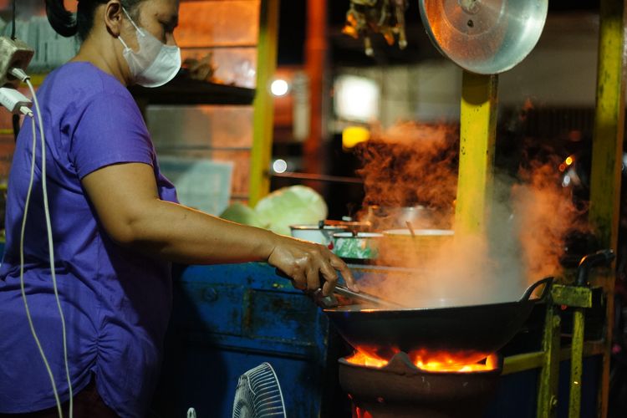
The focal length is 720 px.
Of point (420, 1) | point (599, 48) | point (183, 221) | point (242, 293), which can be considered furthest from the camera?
point (599, 48)

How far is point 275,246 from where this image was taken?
1.93 m

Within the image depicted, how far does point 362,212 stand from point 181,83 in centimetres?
145

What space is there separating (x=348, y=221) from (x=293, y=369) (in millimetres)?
942

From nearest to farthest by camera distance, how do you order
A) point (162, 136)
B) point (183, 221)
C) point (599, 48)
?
point (183, 221) < point (599, 48) < point (162, 136)

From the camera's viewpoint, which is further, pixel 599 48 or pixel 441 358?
pixel 599 48

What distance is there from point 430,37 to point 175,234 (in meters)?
1.23

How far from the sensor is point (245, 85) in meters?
5.38

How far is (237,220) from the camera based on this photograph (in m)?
3.98

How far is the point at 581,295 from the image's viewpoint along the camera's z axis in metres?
2.82

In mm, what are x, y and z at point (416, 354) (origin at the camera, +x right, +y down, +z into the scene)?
(299, 420, 2072)

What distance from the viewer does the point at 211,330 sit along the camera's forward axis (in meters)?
3.18

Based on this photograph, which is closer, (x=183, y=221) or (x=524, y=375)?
(x=183, y=221)

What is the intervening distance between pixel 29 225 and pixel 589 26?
1105 cm

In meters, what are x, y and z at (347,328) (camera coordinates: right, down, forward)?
(0.10, 0.36, 2.13)

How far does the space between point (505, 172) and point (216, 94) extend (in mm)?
2148

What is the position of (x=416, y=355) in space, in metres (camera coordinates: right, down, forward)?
(0.30, 0.43, 2.08)

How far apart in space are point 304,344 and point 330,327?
0.14 meters

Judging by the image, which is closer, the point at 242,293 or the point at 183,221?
the point at 183,221

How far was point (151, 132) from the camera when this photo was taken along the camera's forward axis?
5.66 m

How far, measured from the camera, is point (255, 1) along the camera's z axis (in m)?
5.38

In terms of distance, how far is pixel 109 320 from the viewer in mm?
2027

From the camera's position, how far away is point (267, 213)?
165 inches
